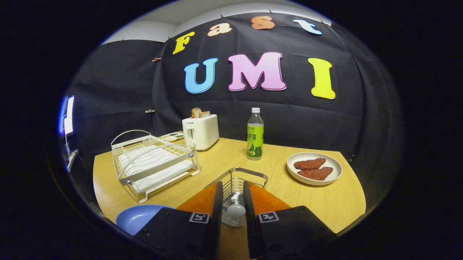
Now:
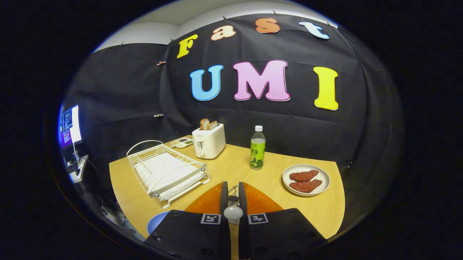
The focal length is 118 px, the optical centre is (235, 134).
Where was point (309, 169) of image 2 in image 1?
[315, 157]
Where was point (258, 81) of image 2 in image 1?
[253, 71]
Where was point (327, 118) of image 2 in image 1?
[325, 108]
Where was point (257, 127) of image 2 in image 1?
[253, 108]
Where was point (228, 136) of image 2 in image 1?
[221, 129]
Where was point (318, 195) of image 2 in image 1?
[332, 184]
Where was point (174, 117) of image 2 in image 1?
[165, 113]
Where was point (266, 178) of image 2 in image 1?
[267, 169]
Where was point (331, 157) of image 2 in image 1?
[333, 149]
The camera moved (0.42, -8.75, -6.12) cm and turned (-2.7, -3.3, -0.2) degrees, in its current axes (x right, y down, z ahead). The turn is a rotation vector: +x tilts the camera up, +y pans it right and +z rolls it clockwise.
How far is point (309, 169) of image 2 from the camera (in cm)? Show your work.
Match in image 1: (315, 157)
Lens distortion: too large to triangulate
Estimated depth ≈ 41.8 cm
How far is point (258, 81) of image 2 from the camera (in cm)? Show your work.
Match in image 1: (253, 71)
Lens distortion: too large to triangulate
Estimated depth ≈ 63.0 cm
